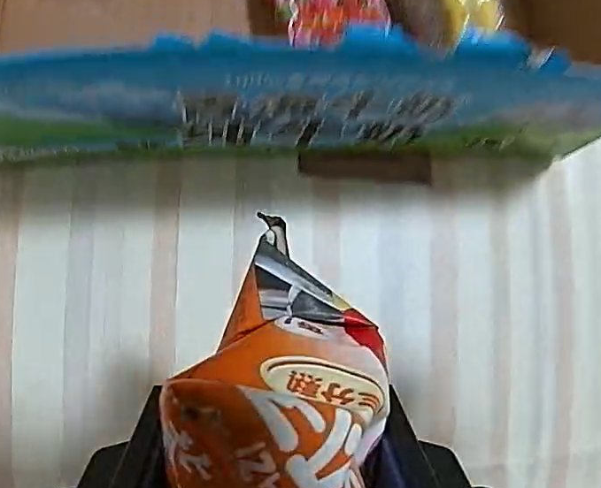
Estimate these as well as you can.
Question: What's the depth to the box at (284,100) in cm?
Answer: Approximately 19.8cm.

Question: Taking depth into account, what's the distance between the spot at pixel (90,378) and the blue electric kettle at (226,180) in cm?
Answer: There isn't a blue electric kettle in this view.

